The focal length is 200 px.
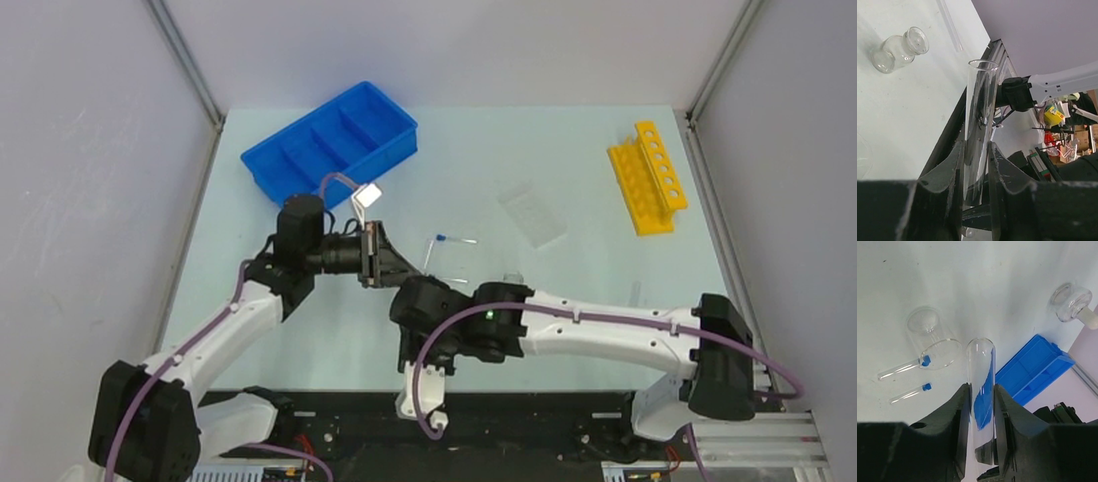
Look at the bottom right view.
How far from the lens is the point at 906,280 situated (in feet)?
0.775

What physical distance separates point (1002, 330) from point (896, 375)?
228 mm

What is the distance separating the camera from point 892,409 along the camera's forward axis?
43.9 cm

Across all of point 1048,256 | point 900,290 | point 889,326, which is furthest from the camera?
point 1048,256

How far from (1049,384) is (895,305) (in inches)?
21.67

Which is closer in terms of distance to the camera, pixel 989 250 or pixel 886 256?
pixel 886 256

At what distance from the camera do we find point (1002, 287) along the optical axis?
12.80 inches

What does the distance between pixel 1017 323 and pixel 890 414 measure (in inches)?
13.79

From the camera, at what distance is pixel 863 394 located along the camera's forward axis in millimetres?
352

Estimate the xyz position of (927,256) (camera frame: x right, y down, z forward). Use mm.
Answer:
(-57, -121, 228)

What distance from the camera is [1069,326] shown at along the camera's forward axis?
591mm

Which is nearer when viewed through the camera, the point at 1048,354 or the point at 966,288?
the point at 966,288

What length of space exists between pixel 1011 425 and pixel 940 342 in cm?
29.7

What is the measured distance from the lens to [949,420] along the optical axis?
0.076 m

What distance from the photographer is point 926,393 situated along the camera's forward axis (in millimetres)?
465

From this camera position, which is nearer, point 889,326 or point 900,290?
point 900,290

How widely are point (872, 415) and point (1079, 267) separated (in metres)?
0.520

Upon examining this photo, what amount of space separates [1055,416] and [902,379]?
293mm

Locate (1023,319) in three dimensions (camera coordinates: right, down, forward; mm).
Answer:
(102, -92, 433)

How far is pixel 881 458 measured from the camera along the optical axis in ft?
0.101

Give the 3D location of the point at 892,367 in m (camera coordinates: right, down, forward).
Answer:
(-0.144, 0.010, 0.336)

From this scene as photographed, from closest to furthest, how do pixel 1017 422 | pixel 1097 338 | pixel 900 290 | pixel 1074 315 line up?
pixel 1017 422 < pixel 900 290 < pixel 1074 315 < pixel 1097 338

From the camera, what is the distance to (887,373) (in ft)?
1.122
